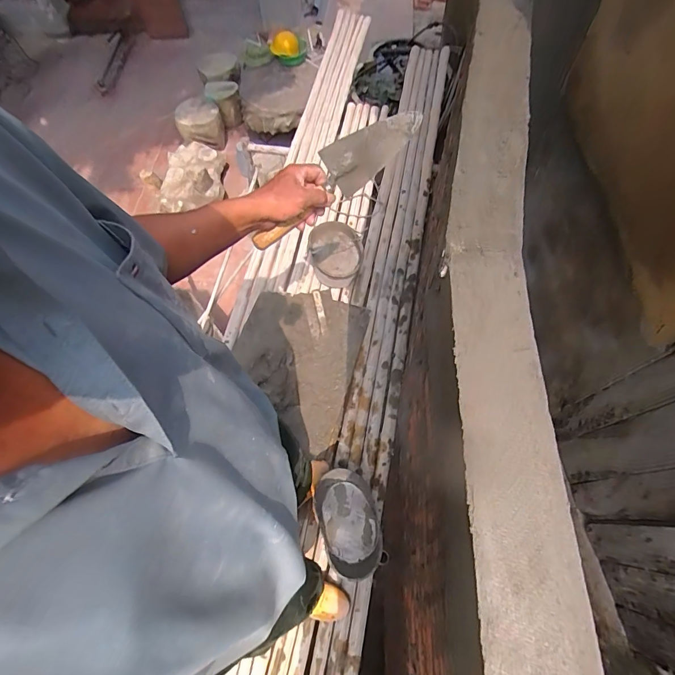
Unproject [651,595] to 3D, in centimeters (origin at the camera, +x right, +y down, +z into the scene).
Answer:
(98.4, 80.8, 120.5)

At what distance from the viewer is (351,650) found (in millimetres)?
1156

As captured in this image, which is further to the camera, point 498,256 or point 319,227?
point 319,227

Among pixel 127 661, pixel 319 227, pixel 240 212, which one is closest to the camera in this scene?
pixel 127 661

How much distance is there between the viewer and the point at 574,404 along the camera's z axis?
149.9 centimetres

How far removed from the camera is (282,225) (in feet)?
1.948

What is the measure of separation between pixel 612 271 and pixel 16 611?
5.053ft

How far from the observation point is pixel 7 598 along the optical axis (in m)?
0.151

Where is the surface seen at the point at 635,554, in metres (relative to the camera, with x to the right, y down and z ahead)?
(0.963, 0.702, 1.245)

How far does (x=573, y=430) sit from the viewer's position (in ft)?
4.999

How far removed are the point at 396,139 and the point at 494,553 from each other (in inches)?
23.00

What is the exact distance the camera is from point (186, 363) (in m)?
0.290

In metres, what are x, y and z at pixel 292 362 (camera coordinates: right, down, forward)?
(-0.179, 0.101, 1.547)

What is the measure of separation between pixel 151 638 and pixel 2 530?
0.391 feet

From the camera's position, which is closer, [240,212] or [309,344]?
[240,212]

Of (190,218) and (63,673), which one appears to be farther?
(190,218)

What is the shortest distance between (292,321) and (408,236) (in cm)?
75.2

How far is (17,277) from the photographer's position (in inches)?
6.37

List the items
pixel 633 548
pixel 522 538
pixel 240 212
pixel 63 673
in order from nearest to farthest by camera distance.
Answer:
pixel 63 673
pixel 522 538
pixel 240 212
pixel 633 548

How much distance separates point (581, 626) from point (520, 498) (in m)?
0.125

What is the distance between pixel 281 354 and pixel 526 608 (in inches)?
49.85

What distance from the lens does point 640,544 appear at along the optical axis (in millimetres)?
1207

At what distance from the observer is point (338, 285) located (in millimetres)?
1685
